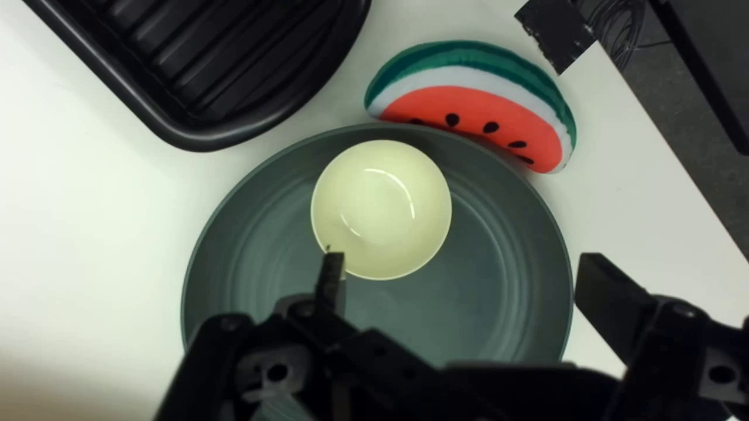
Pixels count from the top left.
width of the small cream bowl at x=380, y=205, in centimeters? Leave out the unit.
8.5

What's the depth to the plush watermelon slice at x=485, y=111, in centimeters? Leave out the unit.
23.9

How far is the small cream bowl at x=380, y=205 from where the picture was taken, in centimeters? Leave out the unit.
27.4

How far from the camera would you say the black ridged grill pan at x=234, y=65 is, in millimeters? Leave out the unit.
262

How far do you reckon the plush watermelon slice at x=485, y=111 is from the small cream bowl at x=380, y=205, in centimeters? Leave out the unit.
8.5

